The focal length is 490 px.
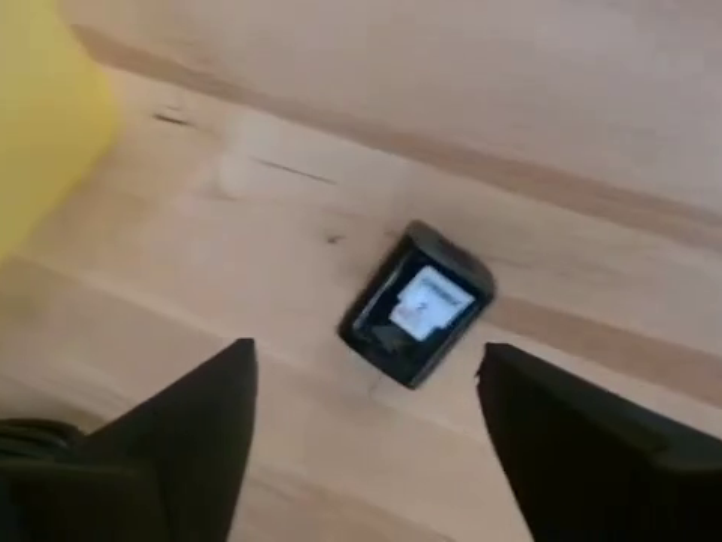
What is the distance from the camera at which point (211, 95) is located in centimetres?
17.3

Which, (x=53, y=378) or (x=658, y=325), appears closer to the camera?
(x=658, y=325)

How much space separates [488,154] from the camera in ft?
0.521

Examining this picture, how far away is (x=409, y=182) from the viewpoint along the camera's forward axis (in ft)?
0.545

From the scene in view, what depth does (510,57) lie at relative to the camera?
150 mm

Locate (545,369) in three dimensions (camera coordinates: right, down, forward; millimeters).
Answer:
(33, 18, 90)

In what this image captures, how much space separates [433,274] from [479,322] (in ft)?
0.097

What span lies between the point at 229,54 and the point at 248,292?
0.087 m

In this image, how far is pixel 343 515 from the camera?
0.677 ft

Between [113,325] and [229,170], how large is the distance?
91 mm

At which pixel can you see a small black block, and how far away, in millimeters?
[417,306], 161 millimeters

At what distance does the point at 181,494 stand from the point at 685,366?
0.533 ft

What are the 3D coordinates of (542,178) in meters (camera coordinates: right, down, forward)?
(0.056, -0.029, 0.157)

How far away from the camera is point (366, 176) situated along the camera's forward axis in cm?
16.9

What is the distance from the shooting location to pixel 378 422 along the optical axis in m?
0.192

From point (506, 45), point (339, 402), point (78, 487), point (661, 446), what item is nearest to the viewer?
point (78, 487)

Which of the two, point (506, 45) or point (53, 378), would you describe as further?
point (53, 378)

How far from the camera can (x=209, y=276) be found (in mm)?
191
